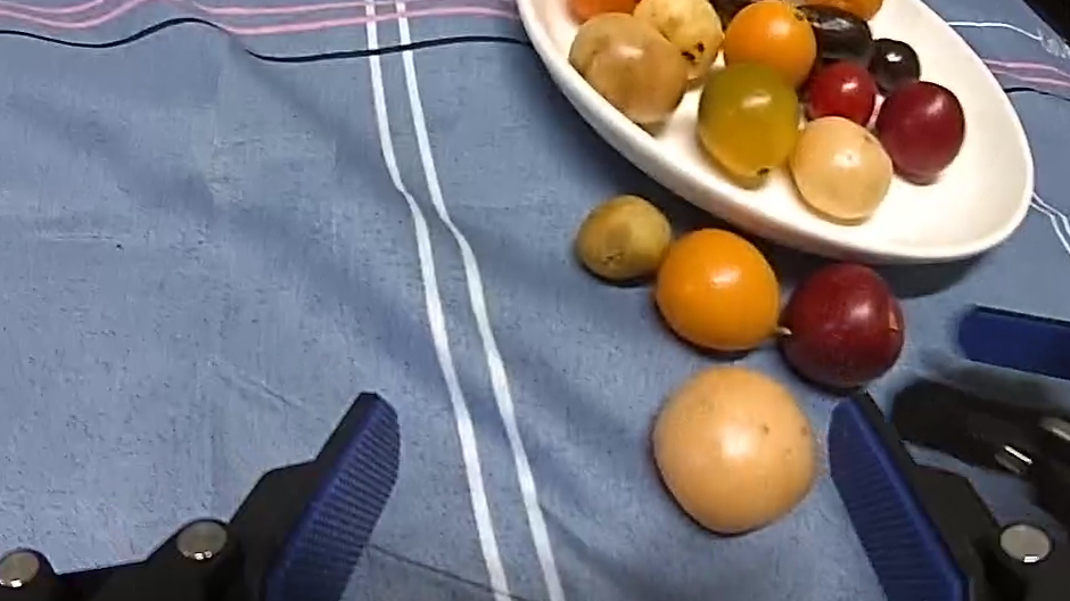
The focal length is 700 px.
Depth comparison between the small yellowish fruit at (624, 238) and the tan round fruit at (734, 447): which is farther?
the small yellowish fruit
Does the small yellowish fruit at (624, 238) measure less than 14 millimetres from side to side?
no
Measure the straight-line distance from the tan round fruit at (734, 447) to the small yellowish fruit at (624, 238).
0.074 metres
